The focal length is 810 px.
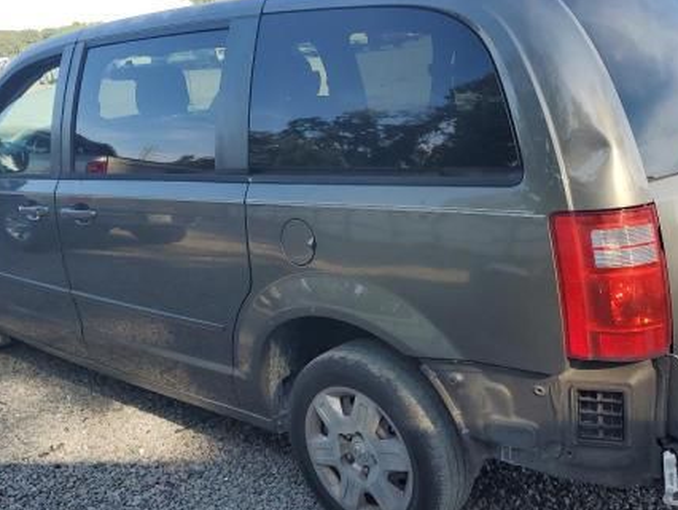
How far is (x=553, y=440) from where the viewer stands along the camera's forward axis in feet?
7.73

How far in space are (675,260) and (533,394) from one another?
550 millimetres

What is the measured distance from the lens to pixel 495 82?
2.32m

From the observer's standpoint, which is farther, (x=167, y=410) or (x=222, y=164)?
(x=167, y=410)

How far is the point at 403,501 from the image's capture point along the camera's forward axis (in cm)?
273

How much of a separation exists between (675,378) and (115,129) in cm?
251

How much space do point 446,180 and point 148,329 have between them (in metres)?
1.70

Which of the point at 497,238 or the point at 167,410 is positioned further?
the point at 167,410

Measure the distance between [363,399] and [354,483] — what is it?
36 cm

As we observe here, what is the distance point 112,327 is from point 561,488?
6.84 feet

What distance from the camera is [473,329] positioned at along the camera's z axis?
2388 millimetres

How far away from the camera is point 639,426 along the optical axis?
7.31 ft

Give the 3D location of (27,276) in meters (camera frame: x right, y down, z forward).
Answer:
(-1.58, 0.11, 4.17)

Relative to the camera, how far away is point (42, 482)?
3.59 m

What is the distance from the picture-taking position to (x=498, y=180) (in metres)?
2.29

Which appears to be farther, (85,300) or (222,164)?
(85,300)

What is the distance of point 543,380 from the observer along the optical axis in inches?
90.9

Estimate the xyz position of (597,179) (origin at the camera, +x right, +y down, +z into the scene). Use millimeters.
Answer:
(689, -201, 2131)

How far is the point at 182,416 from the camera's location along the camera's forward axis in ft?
13.3

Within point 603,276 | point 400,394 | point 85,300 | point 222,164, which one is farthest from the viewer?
point 85,300

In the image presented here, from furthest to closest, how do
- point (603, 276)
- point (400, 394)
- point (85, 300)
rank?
point (85, 300), point (400, 394), point (603, 276)

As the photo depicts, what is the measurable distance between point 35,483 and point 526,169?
8.55ft

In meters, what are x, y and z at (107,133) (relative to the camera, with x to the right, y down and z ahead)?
(-1.02, -0.53, 3.60)
